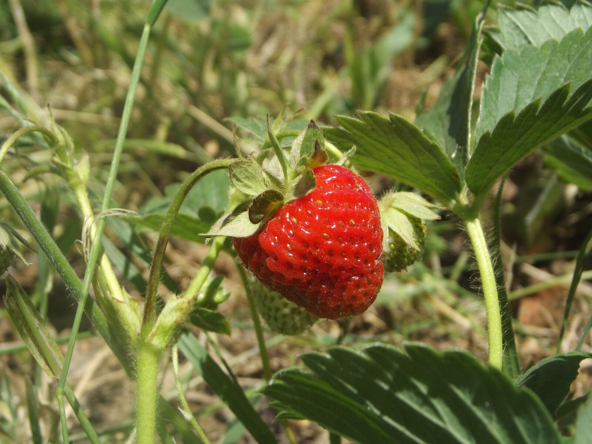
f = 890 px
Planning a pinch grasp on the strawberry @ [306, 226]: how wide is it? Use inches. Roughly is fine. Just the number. 1
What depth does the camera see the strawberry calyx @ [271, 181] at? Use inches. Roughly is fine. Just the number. 5
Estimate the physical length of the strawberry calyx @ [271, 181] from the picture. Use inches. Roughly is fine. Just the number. 1
